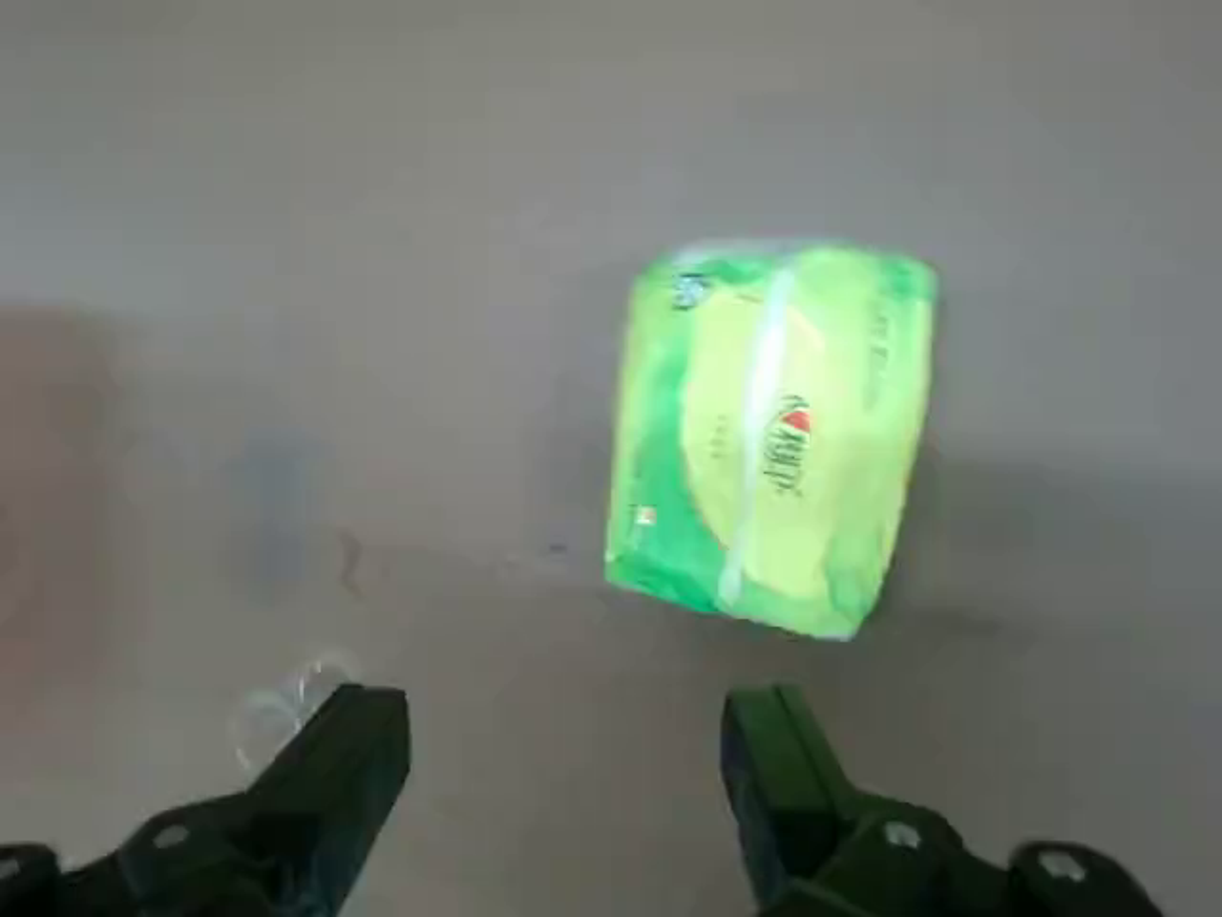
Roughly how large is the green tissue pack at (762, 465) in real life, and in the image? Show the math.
True span: about 12.9 cm
Edge pixels: (741, 616), (793, 249)
Apparent span = sqrt((793 - 741)^2 + (616 - 249)^2) = 371 px
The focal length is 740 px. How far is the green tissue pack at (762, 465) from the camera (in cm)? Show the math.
Distance from the camera = focal length * true span / apparent span = 740 * 12.9 / 371 = 25.7 cm
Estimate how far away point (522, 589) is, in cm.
34.5
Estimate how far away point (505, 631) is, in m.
0.35
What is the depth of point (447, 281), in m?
0.34
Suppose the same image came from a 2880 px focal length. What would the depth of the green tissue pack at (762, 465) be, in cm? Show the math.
Distance from the camera = focal length * true span / apparent span = 2880 * 12.9 / 371 = 100.1 cm
